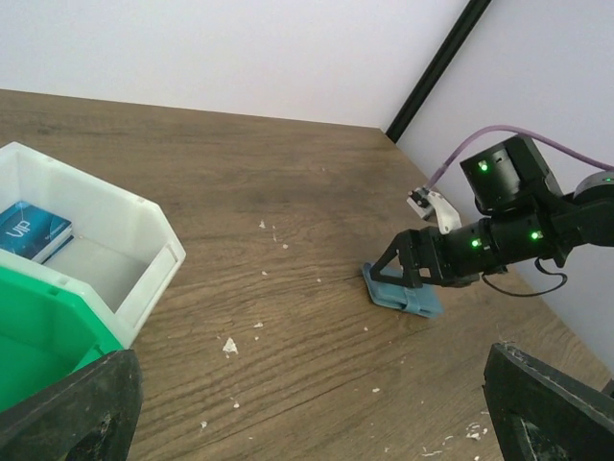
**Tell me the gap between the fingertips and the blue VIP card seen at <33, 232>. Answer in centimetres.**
Something like 36.7cm.

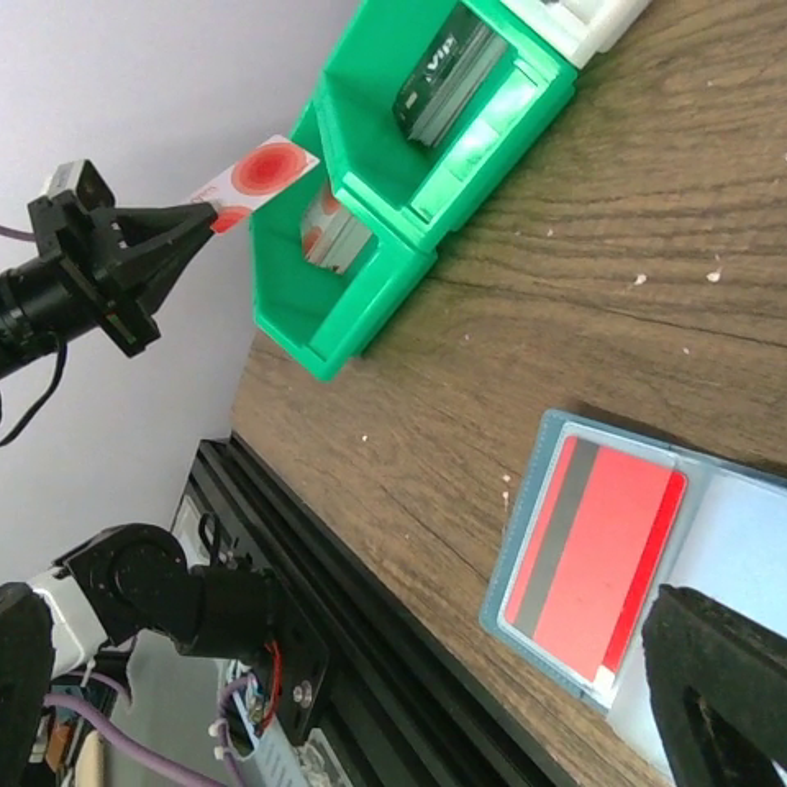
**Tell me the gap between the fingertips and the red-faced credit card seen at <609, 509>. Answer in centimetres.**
Something like 18.4cm.

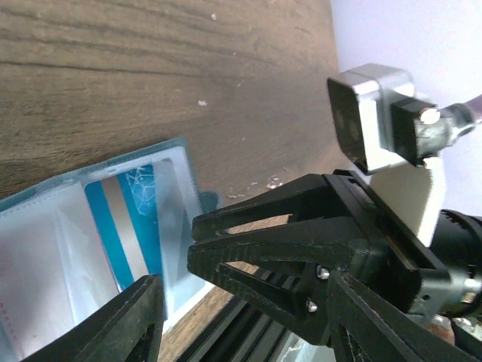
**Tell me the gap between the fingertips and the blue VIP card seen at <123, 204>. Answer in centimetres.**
Something like 8.2cm.

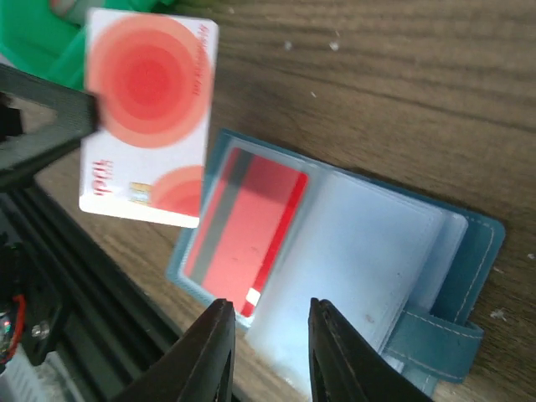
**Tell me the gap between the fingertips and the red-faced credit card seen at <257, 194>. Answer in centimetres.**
Something like 9.8cm.

